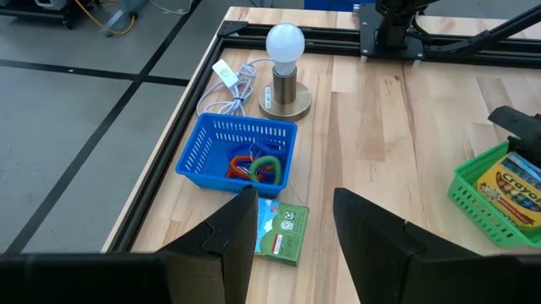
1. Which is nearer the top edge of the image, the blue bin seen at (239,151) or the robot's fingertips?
The blue bin seen at (239,151) is closer to the top edge than the robot's fingertips.
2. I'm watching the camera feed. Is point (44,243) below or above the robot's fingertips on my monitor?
In the picture, point (44,243) is below the robot's fingertips.
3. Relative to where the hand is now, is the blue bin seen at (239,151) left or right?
Should be left.
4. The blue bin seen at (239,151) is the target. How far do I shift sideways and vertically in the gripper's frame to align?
Go 6.6 cm left and 9.4 cm down.
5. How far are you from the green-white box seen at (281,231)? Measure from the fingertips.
It measures 24.8 cm.
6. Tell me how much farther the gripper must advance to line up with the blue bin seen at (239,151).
32.8 cm more.
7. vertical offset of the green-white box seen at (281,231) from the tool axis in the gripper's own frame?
You'd move 15.4 cm down.
